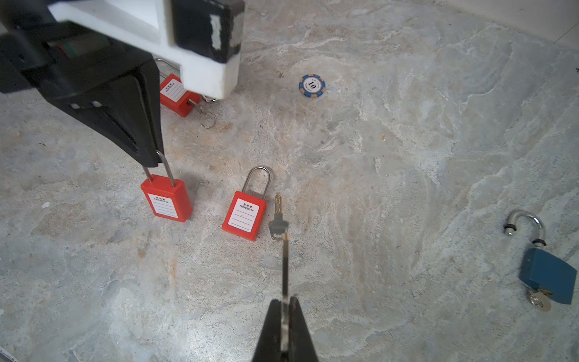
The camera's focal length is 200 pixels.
how far away is the blue poker chip at pixel column 312, row 84 from the camera in this shot
In inches, please. -> 12.2
narrower than 3 inches, the blue poker chip at pixel column 312, row 84? Write 1 for yes and 0 for no. -> 1
The blue poker chip at pixel column 312, row 84 from the key at pixel column 278, row 225, distance? In inches, please. -> 8.2
How far is the key at pixel column 278, row 225 from me, looking through this camera? In inches, please. -> 9.8
